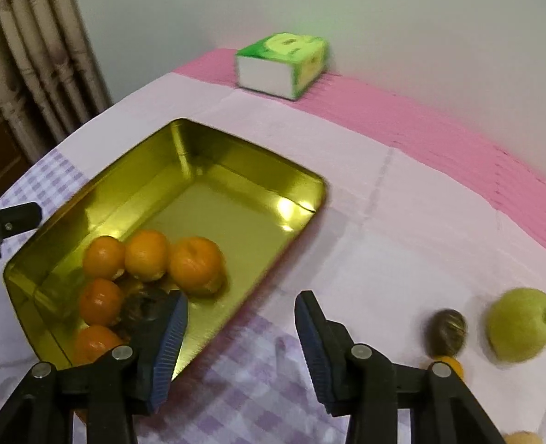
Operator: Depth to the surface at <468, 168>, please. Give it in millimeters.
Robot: 297 mm
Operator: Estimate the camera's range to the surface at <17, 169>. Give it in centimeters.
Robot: 83.0 cm
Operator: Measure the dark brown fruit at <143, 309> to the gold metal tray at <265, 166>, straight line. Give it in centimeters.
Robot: 15.3 cm
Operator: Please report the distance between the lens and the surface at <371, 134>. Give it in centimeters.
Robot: 32.7 cm
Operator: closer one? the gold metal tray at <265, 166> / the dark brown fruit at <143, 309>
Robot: the dark brown fruit
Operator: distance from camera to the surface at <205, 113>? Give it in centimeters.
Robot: 35.4 cm
